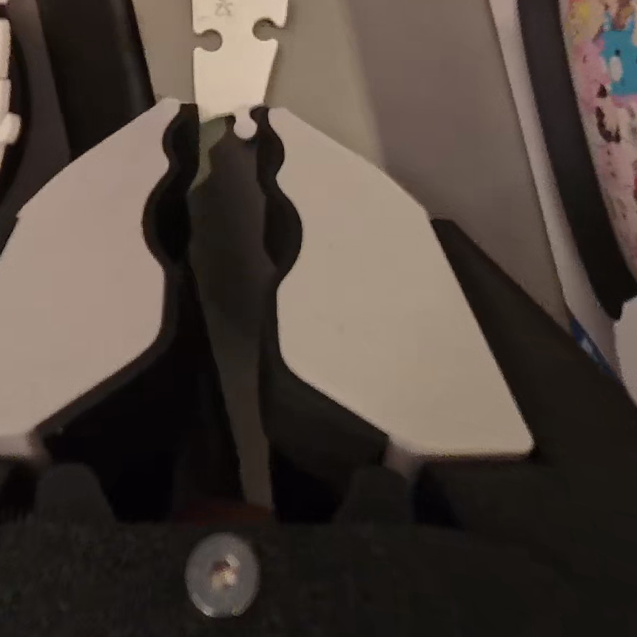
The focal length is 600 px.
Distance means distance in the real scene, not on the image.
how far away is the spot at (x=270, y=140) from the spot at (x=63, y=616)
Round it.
approximately 3in
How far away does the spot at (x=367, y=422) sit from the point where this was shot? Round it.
approximately 3in
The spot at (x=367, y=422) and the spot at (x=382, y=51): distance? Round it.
approximately 4in
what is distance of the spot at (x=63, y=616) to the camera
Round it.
approximately 2in
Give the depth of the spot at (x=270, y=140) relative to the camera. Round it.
approximately 4in
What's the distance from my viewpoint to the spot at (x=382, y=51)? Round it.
approximately 6in
